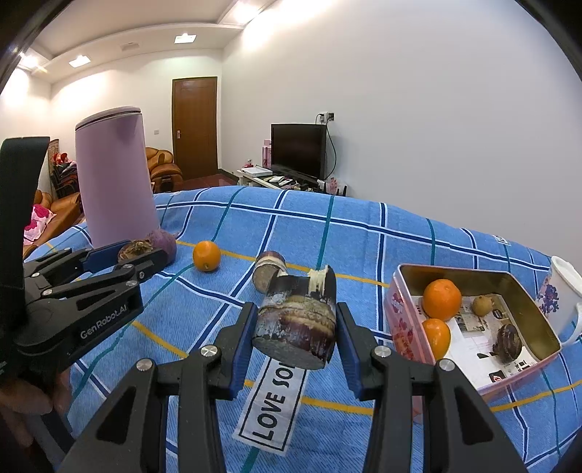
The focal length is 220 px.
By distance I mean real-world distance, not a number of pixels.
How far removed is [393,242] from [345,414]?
22.7cm

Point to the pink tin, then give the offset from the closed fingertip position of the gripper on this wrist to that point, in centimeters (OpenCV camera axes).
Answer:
[398,313], offset (9.6, 2.1, 5.5)

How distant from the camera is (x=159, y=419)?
5.0 cm

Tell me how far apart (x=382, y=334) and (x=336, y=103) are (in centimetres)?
179.4

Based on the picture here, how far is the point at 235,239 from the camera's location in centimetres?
31.1

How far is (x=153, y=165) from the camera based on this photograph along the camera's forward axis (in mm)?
2843

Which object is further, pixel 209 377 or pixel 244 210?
pixel 244 210

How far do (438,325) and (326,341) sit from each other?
128 millimetres

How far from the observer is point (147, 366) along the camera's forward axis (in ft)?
0.202

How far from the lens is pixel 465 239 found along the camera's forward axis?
0.263 meters

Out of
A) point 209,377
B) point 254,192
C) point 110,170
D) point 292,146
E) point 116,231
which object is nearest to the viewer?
point 209,377

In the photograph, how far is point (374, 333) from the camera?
0.194 meters

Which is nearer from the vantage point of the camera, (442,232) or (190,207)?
(442,232)

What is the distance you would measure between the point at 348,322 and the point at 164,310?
18.9 cm

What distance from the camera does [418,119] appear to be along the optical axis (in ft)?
3.270

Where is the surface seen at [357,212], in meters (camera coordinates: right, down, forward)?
(0.092, -0.055, 0.310)

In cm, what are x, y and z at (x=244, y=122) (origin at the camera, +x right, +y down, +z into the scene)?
(-70.3, -187.4, 283.1)

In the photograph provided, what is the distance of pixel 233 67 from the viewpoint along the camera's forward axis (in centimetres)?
273.2
